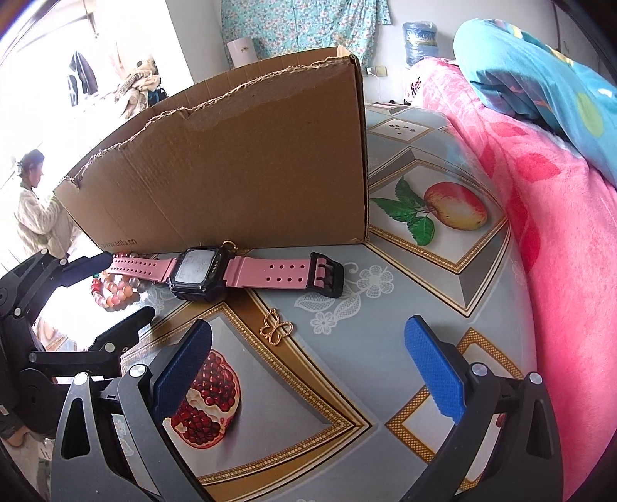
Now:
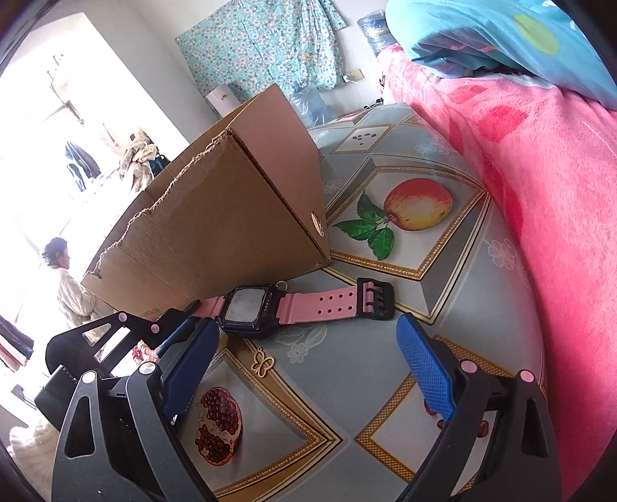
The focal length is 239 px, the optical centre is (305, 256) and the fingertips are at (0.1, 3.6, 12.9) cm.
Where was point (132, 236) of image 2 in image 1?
[147, 139]
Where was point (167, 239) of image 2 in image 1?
[192, 155]
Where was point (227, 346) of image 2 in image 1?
[226, 299]
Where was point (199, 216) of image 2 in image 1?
[254, 137]
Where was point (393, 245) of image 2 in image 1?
[433, 235]
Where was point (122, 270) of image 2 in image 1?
[110, 182]
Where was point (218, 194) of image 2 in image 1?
[293, 118]
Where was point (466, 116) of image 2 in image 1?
[504, 148]
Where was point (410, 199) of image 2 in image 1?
[449, 199]
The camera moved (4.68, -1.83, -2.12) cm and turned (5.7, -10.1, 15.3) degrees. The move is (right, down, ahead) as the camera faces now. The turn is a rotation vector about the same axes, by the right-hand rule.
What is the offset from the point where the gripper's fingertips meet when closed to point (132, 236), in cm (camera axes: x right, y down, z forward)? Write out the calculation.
In image 1: (147, 139)
Lens distortion: too large to triangulate
Depth by eye ≈ 13.8 cm
Right of the camera ≈ -12.4 cm
Down from the camera ≈ -1.5 cm
From the fingertips = (right, down, depth) − fingertips = (-12.4, -1.5, 13.8) − (0.1, 3.6, 12.9) = (-12.5, -5.1, 0.9) cm
Would closing now pinch that exact spot? no
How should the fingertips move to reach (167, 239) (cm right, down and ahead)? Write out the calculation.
In image 1: (192, 155)
Lens distortion: too large to triangulate
Depth by eye ≈ 14.2 cm
Right of the camera ≈ -9.4 cm
Down from the camera ≈ -1.2 cm
From the fingertips = (right, down, depth) − fingertips = (-9.4, -1.2, 14.2) − (0.1, 3.6, 12.9) = (-9.5, -4.8, 1.3) cm
Would closing now pinch that exact spot? no
